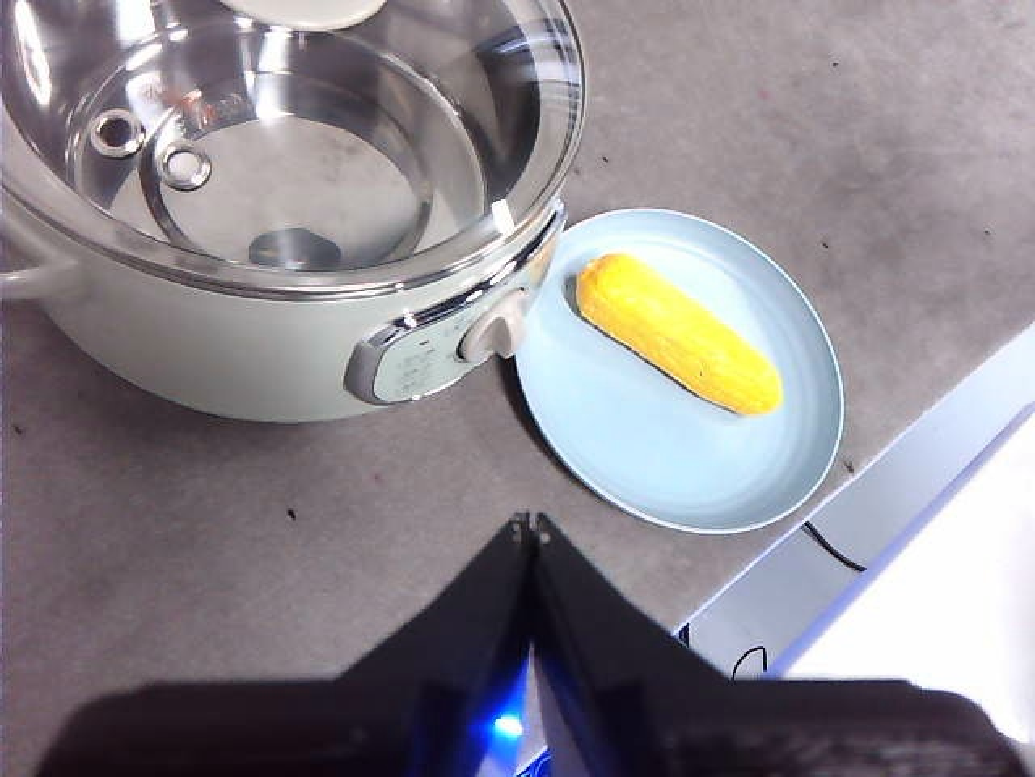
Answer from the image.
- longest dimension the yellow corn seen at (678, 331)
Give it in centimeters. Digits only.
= 13.5
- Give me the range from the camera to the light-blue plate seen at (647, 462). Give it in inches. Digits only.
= 15.8
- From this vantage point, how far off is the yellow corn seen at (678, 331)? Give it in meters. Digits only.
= 0.408
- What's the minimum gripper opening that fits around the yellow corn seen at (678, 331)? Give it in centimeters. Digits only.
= 4.4
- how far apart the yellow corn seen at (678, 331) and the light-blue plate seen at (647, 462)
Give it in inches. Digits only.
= 2.9
